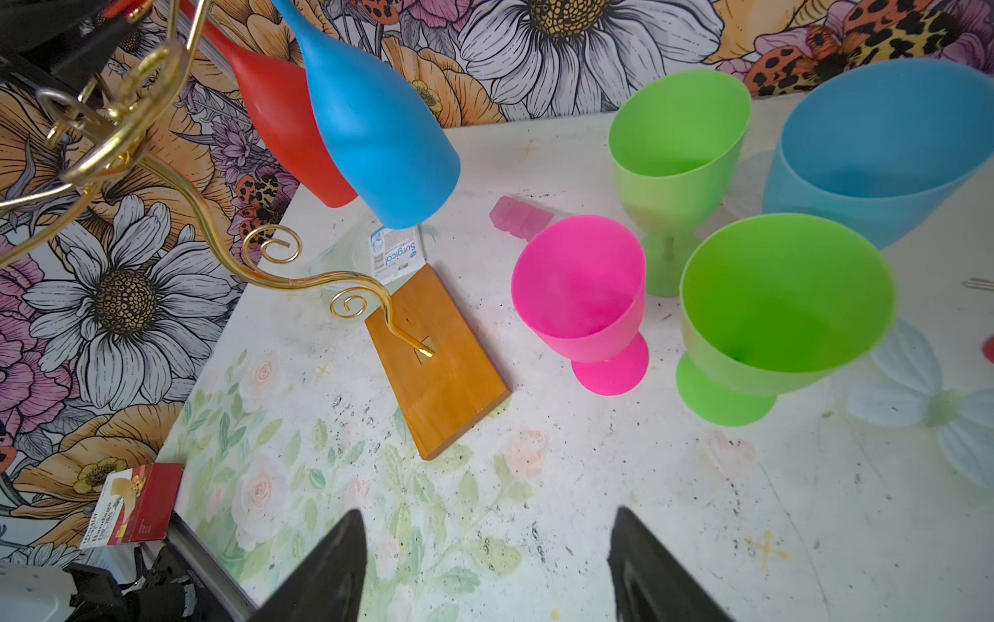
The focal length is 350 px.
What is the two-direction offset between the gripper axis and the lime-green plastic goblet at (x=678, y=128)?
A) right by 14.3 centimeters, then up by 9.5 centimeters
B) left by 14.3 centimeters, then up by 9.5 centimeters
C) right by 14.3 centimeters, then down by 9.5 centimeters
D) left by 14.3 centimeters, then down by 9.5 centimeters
A) right by 14.3 centimeters, then up by 9.5 centimeters
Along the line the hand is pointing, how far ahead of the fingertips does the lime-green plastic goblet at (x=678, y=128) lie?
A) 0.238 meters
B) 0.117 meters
A) 0.238 meters
